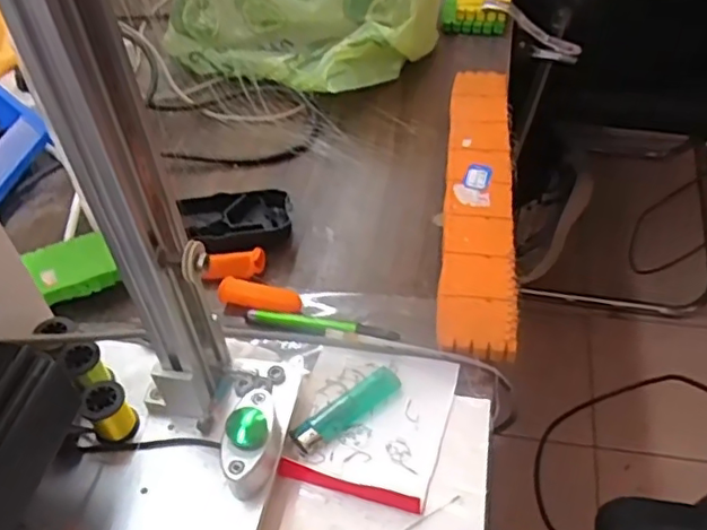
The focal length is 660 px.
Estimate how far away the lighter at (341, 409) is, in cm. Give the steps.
Opposite edges: (297, 447), (397, 375)
True span across the view: about 8.0 cm
Span in pixels = sqrt((397 - 297)^2 + (447 - 375)^2) = 123 px
Depth = focal length * true span / span in pixels = 660 * 8.0 / 123 = 42.9 cm
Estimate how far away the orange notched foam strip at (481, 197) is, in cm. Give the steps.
Opposite edges: (478, 72), (476, 355)
True span across the view: about 23.9 cm
Span in pixels = sqrt((478 - 476)^2 + (355 - 72)^2) = 283 px
Depth = focal length * true span / span in pixels = 660 * 23.9 / 283 = 55.7 cm
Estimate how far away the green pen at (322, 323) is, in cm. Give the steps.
Opposite edges: (245, 318), (398, 334)
True span across the view: about 11.1 cm
Span in pixels = sqrt((398 - 245)^2 + (334 - 318)^2) = 154 px
Depth = focal length * true span / span in pixels = 660 * 11.1 / 154 = 47.6 cm
